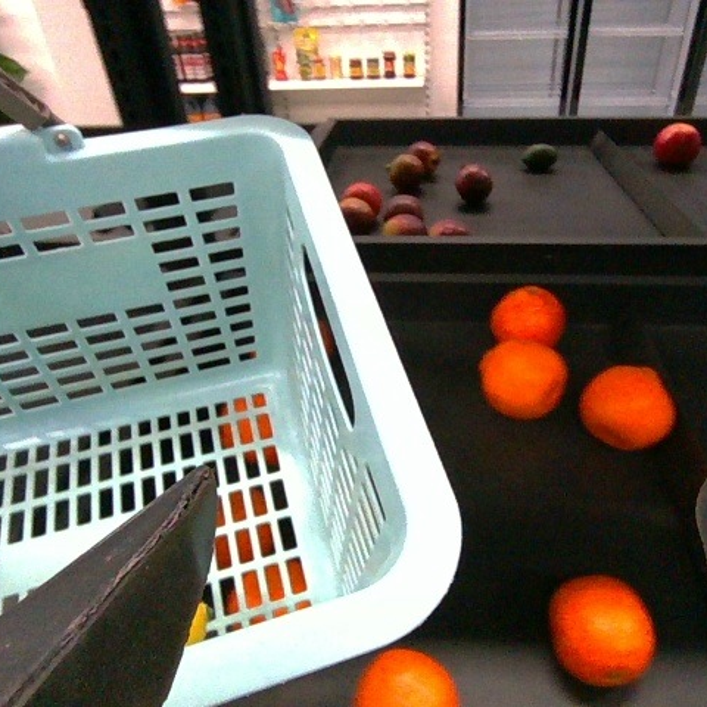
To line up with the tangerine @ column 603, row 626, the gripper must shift right.
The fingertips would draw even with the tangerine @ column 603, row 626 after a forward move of 20 cm.
